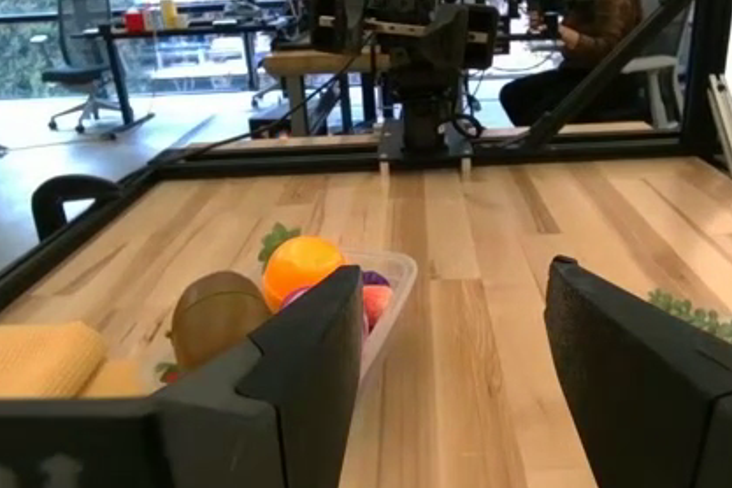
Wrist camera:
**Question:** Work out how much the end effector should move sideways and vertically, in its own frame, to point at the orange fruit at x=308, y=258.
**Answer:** It's 65 mm left and 102 mm down.

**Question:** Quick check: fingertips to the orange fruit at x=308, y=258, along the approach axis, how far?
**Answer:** 213 mm along the approach axis.

